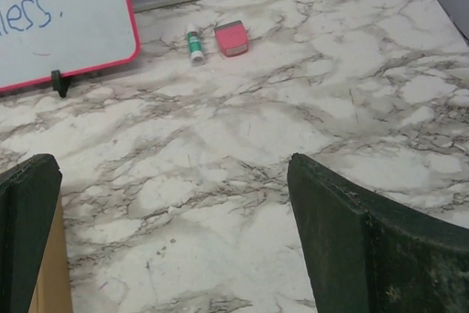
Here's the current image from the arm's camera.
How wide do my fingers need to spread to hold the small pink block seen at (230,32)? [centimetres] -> 4.2cm
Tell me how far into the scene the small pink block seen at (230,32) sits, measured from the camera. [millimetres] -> 583mm
